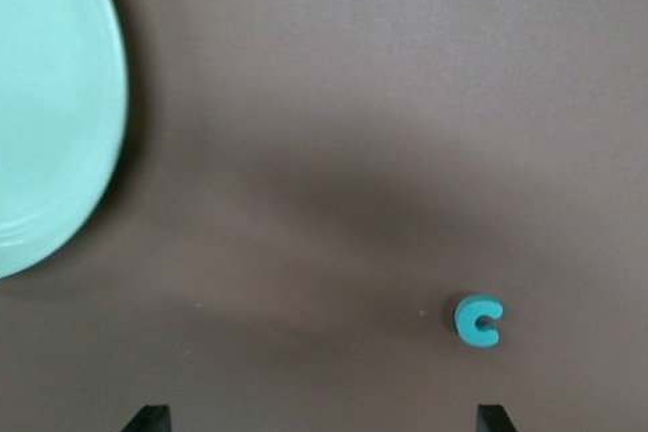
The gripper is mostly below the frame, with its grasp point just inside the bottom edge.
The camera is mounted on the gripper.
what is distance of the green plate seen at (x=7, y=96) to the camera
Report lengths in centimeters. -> ~23.3 cm
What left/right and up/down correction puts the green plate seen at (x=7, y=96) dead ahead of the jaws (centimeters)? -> Left by 14.9 cm and up by 11.2 cm
